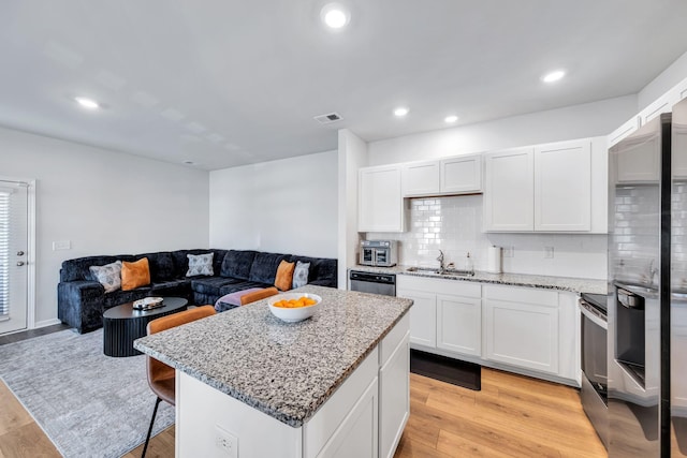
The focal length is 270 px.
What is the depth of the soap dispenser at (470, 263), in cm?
320.8
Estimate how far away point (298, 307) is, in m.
1.44
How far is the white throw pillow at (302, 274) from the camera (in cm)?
397.5
